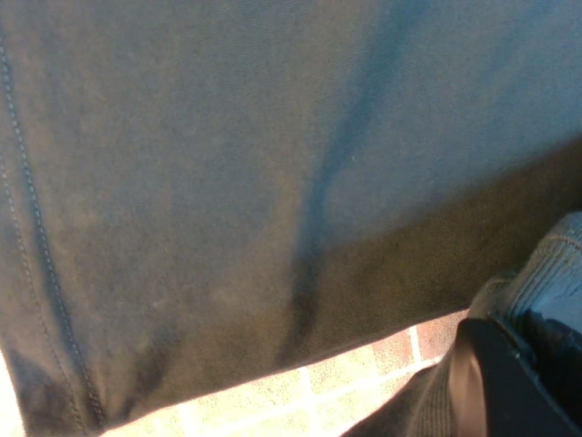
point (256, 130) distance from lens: 181 mm
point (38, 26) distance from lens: 161 mm
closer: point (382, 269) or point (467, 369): point (467, 369)
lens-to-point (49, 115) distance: 167 mm
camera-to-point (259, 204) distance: 187 mm
